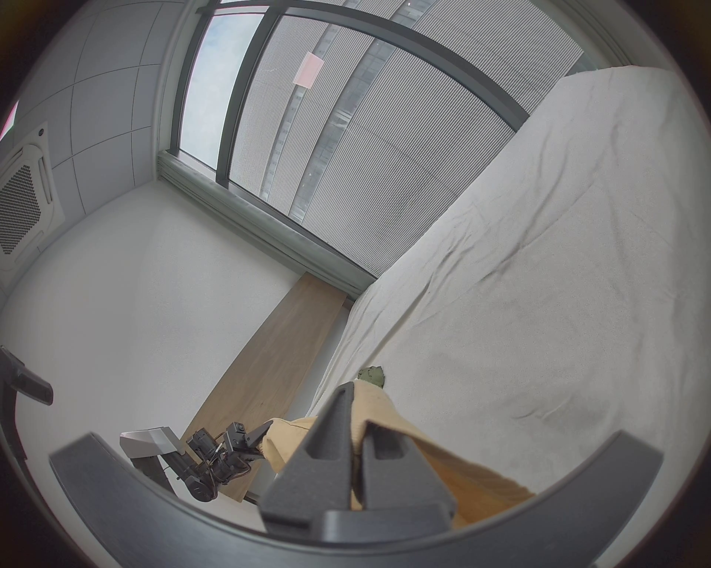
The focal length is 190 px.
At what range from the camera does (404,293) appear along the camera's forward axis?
30.69 inches

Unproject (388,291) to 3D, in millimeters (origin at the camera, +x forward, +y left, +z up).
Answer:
(984, -175, -37)

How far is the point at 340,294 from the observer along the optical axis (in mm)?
1534

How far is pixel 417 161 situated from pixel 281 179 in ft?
3.195

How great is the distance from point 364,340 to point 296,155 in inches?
49.41

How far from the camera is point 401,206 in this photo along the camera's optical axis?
113.9 cm

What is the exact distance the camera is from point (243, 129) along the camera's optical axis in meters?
1.071

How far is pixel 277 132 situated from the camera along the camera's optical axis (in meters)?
1.049

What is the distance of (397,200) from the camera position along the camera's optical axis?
1.123m

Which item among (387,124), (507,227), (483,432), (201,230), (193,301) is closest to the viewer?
(483,432)

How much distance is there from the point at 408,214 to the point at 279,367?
120.7cm

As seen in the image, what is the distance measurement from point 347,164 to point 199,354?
143.6cm

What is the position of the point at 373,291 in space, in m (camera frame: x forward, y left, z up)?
(1.258, -0.122, -0.048)

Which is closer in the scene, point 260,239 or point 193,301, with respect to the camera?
point 193,301

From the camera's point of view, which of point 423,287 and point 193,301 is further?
point 193,301

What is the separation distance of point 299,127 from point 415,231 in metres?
1.029

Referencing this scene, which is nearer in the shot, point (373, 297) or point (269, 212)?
point (373, 297)

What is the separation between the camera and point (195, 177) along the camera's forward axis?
120.6 cm

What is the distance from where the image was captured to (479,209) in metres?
0.585

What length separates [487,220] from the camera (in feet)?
1.641

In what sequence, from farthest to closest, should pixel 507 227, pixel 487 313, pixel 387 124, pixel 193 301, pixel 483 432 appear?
pixel 193 301 → pixel 387 124 → pixel 507 227 → pixel 487 313 → pixel 483 432

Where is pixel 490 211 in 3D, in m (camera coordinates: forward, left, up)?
(0.510, -0.430, 0.232)

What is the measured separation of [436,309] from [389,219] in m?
0.864
